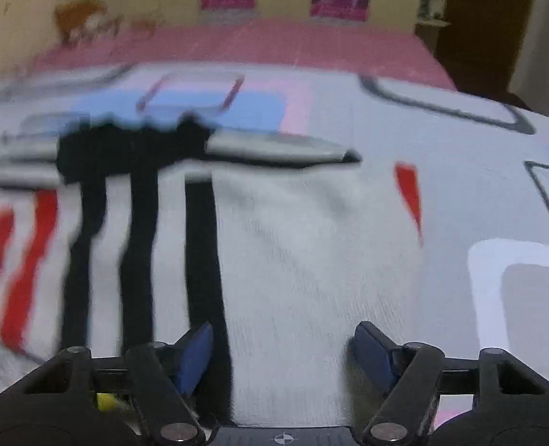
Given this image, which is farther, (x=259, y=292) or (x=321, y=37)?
(x=321, y=37)

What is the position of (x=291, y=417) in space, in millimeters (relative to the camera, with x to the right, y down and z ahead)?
(7, 81, 134)

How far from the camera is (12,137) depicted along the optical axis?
1.032 ft

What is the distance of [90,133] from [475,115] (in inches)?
17.65

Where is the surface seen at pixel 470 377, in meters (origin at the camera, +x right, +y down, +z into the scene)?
(0.050, 0.039, 0.075)

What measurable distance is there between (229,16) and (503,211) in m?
2.35

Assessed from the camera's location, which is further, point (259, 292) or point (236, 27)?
point (236, 27)

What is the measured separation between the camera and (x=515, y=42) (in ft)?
7.40

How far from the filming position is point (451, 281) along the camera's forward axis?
20.1 cm

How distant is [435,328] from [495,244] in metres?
0.10

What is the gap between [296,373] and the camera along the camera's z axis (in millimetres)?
150

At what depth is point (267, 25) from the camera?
1622 mm

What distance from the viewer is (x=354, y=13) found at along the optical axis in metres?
2.03

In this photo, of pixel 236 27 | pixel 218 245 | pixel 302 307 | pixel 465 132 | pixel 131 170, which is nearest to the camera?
pixel 302 307

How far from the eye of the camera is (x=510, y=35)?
2.23 m

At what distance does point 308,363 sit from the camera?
0.502 ft

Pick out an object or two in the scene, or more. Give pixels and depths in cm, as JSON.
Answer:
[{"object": "garment", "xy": [308, 238], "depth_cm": 21.0}]

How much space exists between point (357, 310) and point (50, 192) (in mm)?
238
